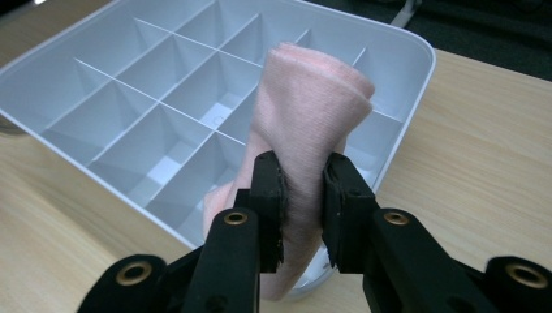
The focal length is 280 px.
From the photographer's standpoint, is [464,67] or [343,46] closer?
[343,46]

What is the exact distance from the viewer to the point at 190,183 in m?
0.23

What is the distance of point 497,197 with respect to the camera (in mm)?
239

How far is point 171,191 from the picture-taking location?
0.688 ft

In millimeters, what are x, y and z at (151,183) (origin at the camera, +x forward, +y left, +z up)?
(259, 114, -25)

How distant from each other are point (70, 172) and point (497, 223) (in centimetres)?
38.3

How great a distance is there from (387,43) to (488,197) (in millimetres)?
159

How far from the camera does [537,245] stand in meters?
0.22

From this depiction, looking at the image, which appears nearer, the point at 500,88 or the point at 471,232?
the point at 471,232

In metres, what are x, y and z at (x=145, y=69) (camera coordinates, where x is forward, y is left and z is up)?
(0.286, 0.132, 0.088)

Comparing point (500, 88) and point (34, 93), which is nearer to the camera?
point (34, 93)

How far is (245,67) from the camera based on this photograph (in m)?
0.27

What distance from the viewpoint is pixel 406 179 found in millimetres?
252

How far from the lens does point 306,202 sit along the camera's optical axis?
0.09 m

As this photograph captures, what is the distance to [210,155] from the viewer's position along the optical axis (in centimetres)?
23.7

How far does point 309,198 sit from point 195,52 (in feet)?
0.85

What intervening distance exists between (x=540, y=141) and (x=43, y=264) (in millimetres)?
453
